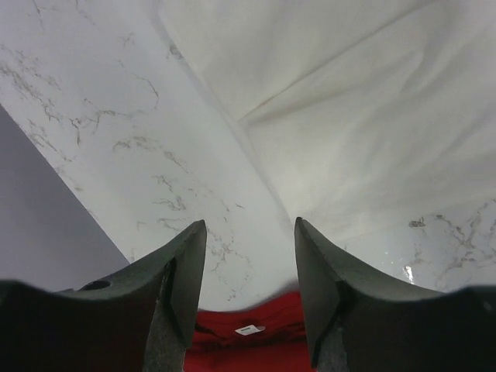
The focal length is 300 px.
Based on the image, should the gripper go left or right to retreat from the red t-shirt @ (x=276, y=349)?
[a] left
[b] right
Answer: a
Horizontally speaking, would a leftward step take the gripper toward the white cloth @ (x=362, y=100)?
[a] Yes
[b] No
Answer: b
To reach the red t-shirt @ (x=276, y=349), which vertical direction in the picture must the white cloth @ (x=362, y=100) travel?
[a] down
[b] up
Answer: a
